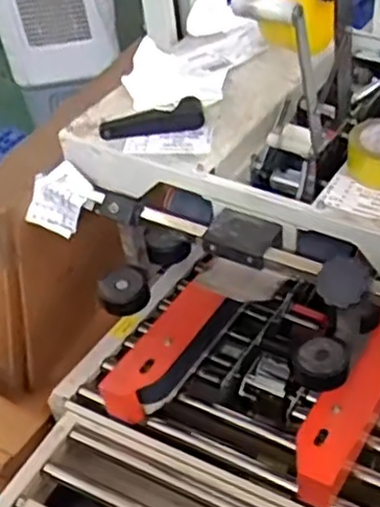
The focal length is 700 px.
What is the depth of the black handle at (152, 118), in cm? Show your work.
Edges: (99, 136), (204, 110)
Real size ≈ 17.0 cm
Size in pixels = √((204 − 99)² + (136 − 110)²) = 108 px
Depth = focal length × real size / size in pixels = 700 × 17.0 / 108 = 110.2 cm
